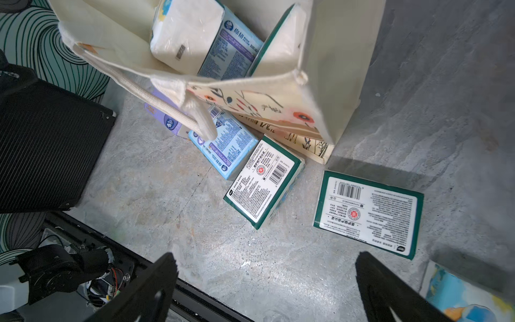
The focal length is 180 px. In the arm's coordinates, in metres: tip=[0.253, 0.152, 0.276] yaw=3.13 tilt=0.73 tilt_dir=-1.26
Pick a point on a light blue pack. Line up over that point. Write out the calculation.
Light blue pack: at (226, 142)
Going straight down, the gripper lands at: (302, 219)
Offset right in the image ~ -0.141 m
Offset up in the image ~ 0.141 m
Image right, in the arm's axes = (cos(yaw), sin(yaw)) = (cos(3.13), sin(3.13)) = (-1.000, 0.012)
Image up, in the arm's axes = (-sin(yaw), cos(yaw)) = (-0.012, -1.000)
Move = offset right * image right + offset up * image up = -0.141 * (-1.000, 0.012) + 0.141 * (-0.012, -1.000) = (0.139, -0.143) m
Target = tip + move = (0.253, 0.152) + (0.139, -0.143) = (0.392, 0.009) m
Distance to move = sqrt(0.139**2 + (-0.143)**2) = 0.199 m
Lined up before the move (within 0.02 m)? 0.199 >= 0.02, so no
